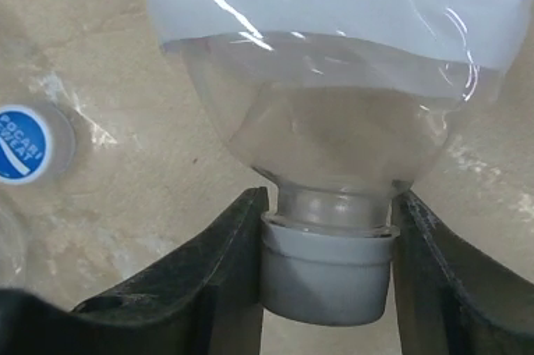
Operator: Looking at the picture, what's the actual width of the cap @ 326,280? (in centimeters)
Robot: 1.9 centimeters
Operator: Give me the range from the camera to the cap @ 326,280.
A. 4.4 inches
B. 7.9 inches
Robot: A
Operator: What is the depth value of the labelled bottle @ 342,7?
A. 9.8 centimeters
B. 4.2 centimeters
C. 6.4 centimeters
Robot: A
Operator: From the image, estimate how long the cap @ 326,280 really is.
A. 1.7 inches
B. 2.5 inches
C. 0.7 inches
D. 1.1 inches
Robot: D
